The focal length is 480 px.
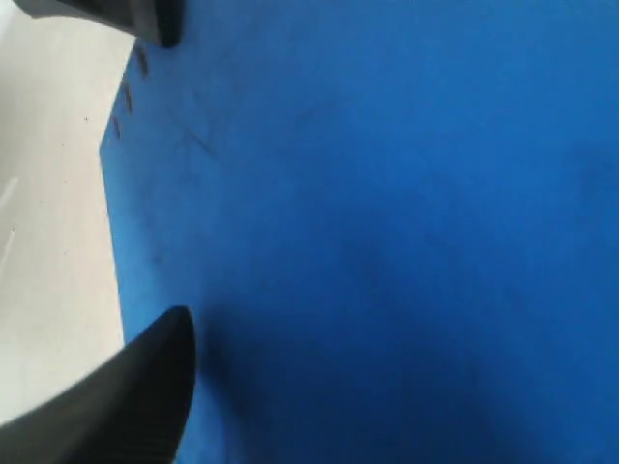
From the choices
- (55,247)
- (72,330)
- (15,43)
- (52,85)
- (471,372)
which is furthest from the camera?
(15,43)

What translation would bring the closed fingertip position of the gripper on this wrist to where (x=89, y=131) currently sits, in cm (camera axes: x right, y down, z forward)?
(-19.0, -10.2, 29.9)

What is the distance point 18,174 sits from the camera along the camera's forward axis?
521mm

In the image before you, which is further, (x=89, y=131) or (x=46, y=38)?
(x=46, y=38)

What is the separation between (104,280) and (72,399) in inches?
10.57

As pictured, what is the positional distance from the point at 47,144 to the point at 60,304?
0.654ft

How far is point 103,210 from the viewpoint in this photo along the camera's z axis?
0.358 m

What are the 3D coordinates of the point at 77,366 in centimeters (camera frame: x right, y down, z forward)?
(-15.2, 10.2, 31.8)

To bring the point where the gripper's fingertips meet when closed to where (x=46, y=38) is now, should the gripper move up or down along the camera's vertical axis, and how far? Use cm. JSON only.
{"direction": "up", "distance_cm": 24.9}

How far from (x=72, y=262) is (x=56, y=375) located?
8.3 centimetres

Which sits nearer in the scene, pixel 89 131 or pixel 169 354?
pixel 169 354

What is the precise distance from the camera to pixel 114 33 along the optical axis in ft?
1.459

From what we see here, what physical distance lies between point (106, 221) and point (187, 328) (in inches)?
10.47

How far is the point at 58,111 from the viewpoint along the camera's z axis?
49.1cm

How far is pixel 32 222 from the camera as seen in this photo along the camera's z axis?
0.450 m

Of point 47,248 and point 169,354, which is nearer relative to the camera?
point 169,354

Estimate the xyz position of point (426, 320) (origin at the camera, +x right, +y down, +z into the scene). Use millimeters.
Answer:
(17, 16, 70)

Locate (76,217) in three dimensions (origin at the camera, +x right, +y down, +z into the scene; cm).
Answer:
(-18.7, 0.4, 38.8)

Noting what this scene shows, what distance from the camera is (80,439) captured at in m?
0.066

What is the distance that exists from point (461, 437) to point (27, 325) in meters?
0.416

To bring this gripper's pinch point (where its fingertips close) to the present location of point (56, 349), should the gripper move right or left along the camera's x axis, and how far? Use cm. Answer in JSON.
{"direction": "left", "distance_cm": 18.0}

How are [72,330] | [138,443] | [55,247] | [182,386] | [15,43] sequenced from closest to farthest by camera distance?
[138,443], [182,386], [72,330], [55,247], [15,43]

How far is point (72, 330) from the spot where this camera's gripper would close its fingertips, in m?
0.279

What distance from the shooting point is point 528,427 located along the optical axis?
0.195ft

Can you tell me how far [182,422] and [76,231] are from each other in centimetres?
31.3

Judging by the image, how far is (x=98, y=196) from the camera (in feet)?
1.221

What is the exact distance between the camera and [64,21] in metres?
0.571
